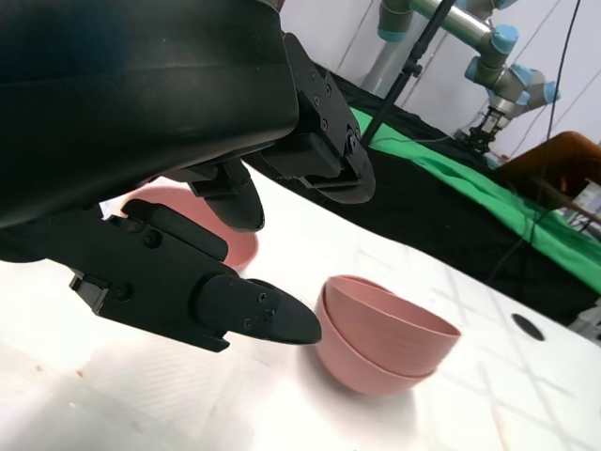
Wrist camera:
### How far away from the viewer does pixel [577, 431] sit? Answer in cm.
approximately 42.8 centimetres

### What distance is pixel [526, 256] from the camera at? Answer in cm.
approximately 90.7 centimetres

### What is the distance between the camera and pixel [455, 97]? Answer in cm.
approximately 197.1 centimetres

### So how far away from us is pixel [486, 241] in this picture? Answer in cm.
approximately 90.0 centimetres

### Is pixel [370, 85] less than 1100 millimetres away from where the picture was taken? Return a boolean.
false

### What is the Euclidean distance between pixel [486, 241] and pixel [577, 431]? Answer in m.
approximately 0.527 metres

